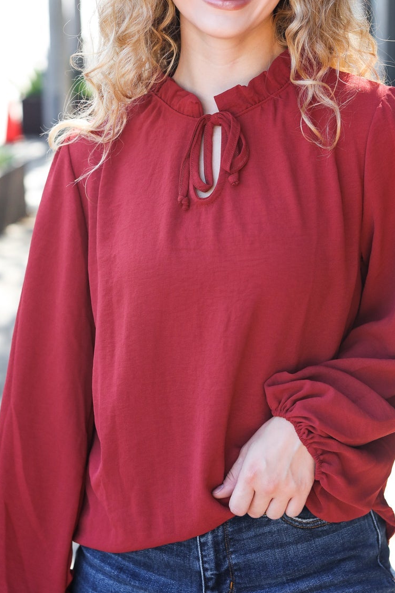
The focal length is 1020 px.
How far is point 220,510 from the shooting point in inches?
65.1

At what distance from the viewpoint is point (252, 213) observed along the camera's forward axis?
164 centimetres

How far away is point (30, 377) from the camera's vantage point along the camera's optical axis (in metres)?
1.82

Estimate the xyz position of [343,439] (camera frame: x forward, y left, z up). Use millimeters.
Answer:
(1584, -226, -223)

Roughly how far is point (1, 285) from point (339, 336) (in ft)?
19.5

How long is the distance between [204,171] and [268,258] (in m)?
0.20

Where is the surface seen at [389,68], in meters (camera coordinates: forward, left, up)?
(14.61, -2.78, 3.30)

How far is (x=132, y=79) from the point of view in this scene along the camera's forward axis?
1823 millimetres

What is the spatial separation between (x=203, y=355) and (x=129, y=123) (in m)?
0.45

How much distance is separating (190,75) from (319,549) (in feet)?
2.79

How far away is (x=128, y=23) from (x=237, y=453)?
81 centimetres

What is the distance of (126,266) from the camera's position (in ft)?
5.54

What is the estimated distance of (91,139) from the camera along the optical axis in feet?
5.87

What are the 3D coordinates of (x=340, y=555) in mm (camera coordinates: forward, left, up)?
(1655, -232, -419)

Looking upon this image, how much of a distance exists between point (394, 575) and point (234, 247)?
2.02ft

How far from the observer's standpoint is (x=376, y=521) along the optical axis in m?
1.75

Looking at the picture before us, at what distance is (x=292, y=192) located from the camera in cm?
164

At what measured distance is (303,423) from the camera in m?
1.59
